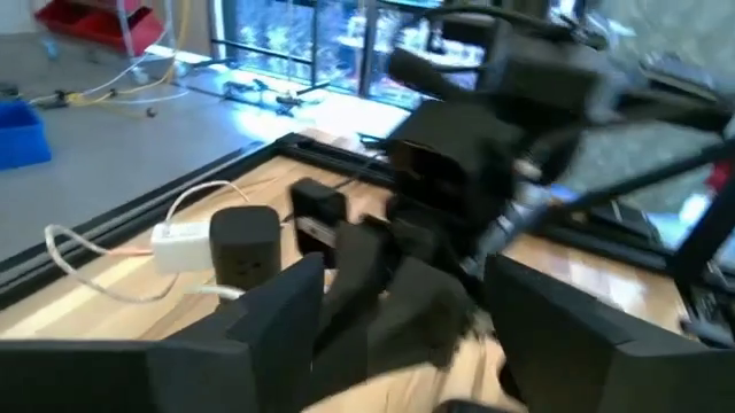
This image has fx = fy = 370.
Distance from the fingertips to the white adapter @ <179, 240>: 27 cm.
